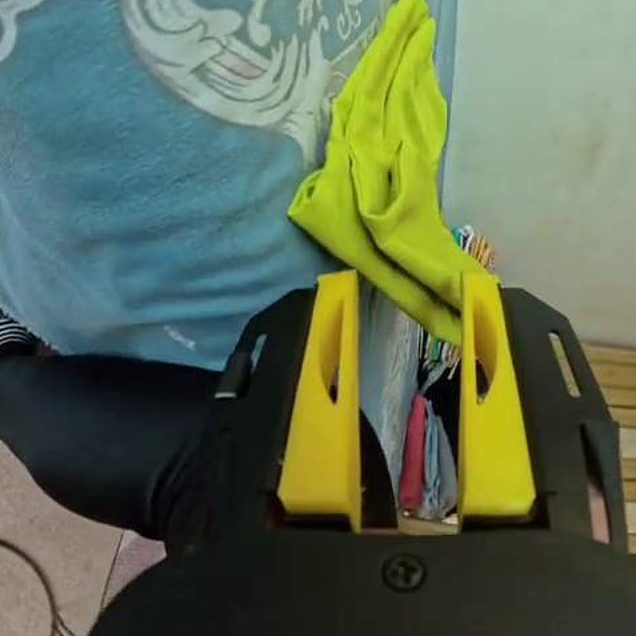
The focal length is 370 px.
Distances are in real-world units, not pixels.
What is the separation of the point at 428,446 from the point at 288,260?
67.36 inches

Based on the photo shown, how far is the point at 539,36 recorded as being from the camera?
931 mm

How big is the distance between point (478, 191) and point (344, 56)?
62.36 inches

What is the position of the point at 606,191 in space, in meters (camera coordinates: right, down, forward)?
(1.315, -0.585, 1.325)

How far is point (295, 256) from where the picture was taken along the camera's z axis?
0.25 metres

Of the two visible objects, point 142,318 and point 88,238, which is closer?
point 88,238

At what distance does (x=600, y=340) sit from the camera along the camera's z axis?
223.0 cm

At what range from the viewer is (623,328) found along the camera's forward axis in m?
2.03

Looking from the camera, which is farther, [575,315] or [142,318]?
[575,315]

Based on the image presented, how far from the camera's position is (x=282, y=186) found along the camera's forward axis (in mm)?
216

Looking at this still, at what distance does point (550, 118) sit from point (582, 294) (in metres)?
1.24

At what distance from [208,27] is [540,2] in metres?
1.40

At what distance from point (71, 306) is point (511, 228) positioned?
194.6 centimetres

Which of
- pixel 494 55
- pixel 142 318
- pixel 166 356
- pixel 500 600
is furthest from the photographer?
pixel 494 55

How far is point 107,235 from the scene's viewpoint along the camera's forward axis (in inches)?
7.42

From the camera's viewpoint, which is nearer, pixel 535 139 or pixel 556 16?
pixel 556 16

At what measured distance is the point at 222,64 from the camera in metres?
0.15

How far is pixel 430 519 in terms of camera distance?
1815 mm

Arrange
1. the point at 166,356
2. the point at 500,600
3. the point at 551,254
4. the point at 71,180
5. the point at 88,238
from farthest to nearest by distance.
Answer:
the point at 551,254 → the point at 166,356 → the point at 88,238 → the point at 71,180 → the point at 500,600

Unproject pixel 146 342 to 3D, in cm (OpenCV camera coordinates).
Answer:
(-14.9, 2.2, 31.3)

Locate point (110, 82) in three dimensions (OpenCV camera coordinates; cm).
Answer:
(-8.9, -9.0, 12.2)

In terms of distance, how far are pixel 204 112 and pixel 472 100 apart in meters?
1.50

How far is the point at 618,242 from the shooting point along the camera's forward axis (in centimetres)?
151.8
